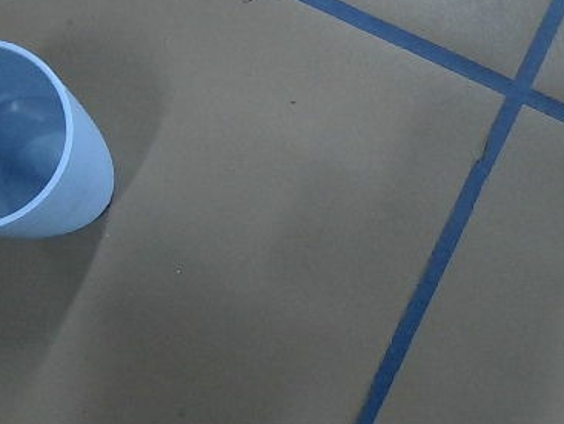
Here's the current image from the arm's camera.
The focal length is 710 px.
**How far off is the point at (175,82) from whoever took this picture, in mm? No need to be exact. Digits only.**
395

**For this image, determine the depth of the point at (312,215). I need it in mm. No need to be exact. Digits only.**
381

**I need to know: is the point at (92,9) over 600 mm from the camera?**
No

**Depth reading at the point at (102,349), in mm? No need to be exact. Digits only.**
377

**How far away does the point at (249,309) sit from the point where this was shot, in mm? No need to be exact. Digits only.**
376

